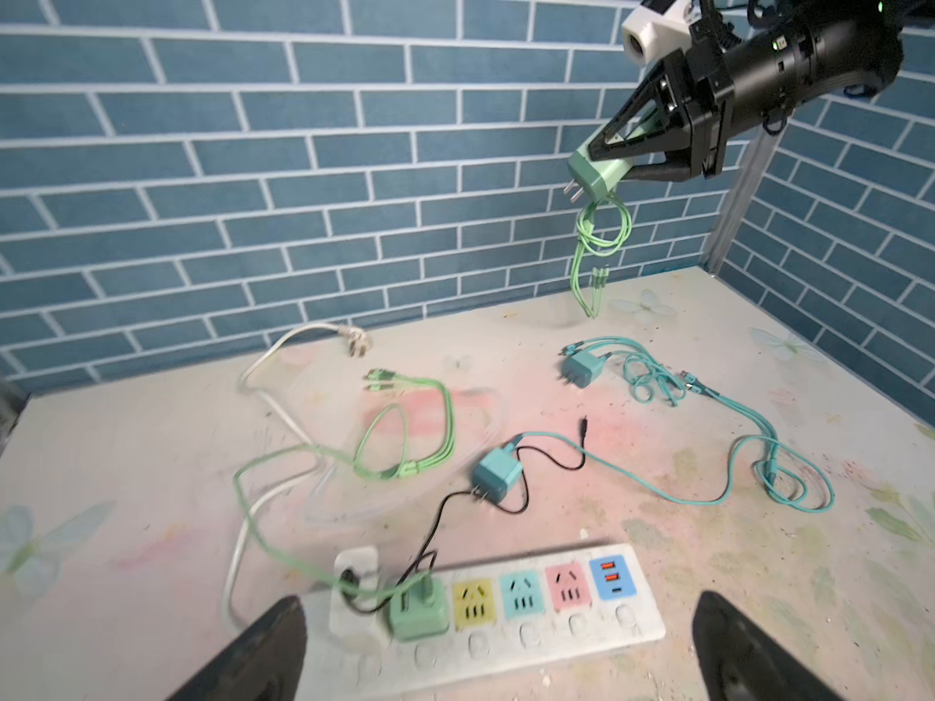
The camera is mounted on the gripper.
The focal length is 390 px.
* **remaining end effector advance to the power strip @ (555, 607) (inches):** 6.3
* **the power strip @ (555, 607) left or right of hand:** right
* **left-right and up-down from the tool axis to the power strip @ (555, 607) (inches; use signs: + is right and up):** [2.1, -8.8]
